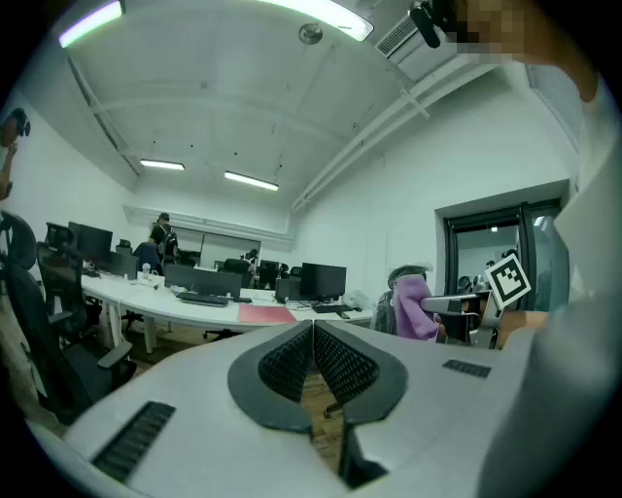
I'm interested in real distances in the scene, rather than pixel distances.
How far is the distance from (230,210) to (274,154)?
207.8 centimetres

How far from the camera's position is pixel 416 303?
0.236m

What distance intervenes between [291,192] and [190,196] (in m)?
2.946

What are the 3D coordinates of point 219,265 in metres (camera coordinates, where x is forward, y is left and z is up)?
(3.815, 2.677, -0.475)

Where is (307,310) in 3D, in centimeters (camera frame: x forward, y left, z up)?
(136.1, 4.3, -60.5)

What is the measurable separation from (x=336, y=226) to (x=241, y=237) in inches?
122.48

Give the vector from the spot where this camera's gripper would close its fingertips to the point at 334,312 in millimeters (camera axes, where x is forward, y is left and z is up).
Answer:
(1265, -218, -582)

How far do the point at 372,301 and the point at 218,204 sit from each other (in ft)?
14.498

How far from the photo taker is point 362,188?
2143 mm

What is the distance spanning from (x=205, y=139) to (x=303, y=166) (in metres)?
2.263

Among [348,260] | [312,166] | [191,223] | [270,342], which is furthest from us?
[191,223]

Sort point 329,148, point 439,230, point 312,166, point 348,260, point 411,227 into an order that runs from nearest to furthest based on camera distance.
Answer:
point 439,230 → point 411,227 → point 348,260 → point 329,148 → point 312,166

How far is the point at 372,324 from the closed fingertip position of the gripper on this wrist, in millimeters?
813

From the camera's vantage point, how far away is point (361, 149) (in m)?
1.736

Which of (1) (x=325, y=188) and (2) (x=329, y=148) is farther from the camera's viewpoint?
(1) (x=325, y=188)

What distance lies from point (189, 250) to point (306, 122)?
4.530 m

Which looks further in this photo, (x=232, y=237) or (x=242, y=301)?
(x=232, y=237)

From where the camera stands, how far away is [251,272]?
6.925ft

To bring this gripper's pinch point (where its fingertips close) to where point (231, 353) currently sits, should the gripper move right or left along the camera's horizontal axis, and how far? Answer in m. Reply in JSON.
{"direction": "left", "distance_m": 0.048}

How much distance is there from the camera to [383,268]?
5.262 ft

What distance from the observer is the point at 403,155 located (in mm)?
1469

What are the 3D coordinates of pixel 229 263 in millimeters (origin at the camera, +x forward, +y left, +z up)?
(2015, 1223, -216)

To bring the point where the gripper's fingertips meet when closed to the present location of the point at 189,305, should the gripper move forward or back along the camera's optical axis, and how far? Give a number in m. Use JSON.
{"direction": "forward", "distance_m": 0.776}

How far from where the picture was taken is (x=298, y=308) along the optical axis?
1.384 m

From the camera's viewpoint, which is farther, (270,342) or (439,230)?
(439,230)

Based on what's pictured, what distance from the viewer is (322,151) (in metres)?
2.652

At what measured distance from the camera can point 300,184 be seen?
12.198 feet
